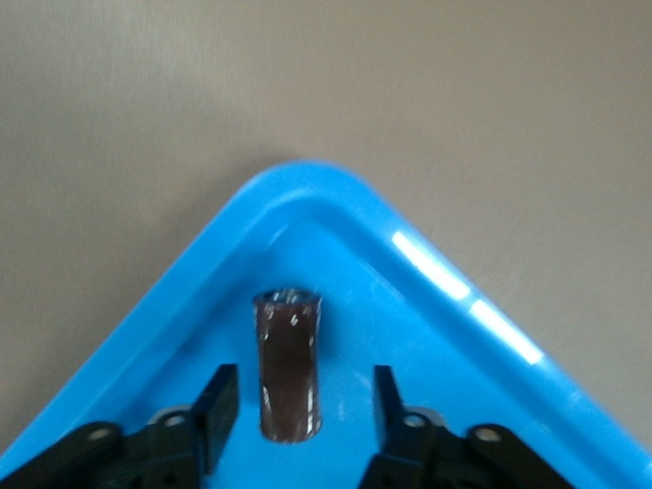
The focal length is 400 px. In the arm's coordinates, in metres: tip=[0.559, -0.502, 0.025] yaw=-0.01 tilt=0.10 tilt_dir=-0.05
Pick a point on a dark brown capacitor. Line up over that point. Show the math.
Dark brown capacitor: pixel (287, 365)
Going straight down, the gripper lands at: (304, 398)
Error right in the picture ~ -0.006 m
Error up in the picture ~ 0.019 m
Picture right, in the arm's axes = (cos(yaw), sin(yaw)) = (cos(-0.01), sin(-0.01)) = (1.000, -0.010)
Picture up, in the arm's axes = (-sin(yaw), cos(yaw)) = (0.010, 1.000)
Move = error right * picture right + error up * picture up = -0.006 * (1.000, -0.010) + 0.019 * (0.010, 1.000) = (-0.006, 0.019) m
New position = tip + move = (0.559, -0.502) + (-0.006, 0.019) = (0.553, -0.483) m
Length of the move = sqrt((-0.006)**2 + 0.019**2) = 0.01992 m
Lined up already (within 0.02 m)? 0.01992 < 0.02, so yes
